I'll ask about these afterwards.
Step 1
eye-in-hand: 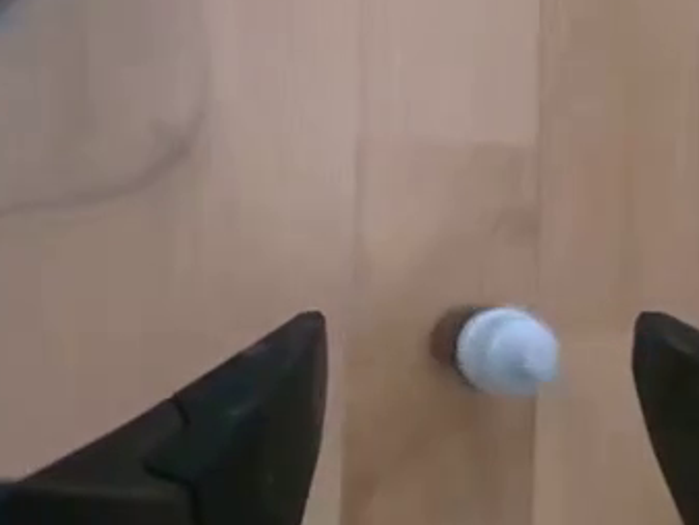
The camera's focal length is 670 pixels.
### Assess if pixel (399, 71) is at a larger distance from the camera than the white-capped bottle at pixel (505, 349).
Yes.

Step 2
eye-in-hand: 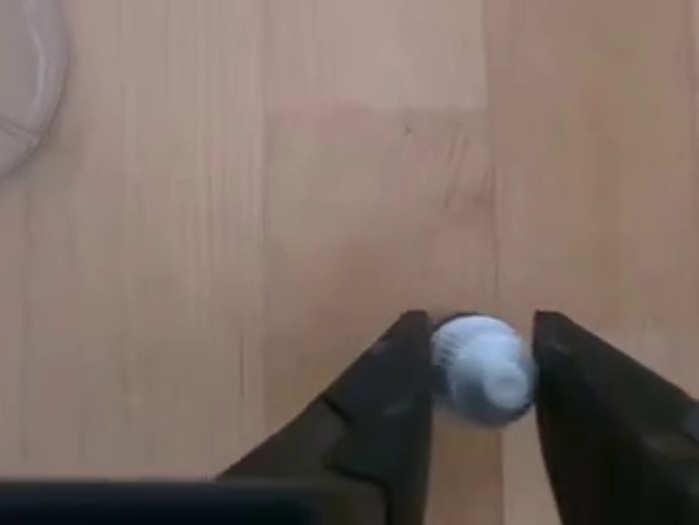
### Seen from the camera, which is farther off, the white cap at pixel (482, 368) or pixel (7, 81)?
Pixel (7, 81).

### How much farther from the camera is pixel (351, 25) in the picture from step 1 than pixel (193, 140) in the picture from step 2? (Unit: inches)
1.4 inches.

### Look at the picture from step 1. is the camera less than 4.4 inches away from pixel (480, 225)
No.

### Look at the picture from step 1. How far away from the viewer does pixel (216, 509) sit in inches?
2.9 inches.

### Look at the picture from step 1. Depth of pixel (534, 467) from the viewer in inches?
6.5 inches.

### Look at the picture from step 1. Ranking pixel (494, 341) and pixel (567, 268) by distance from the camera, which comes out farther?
Pixel (567, 268).

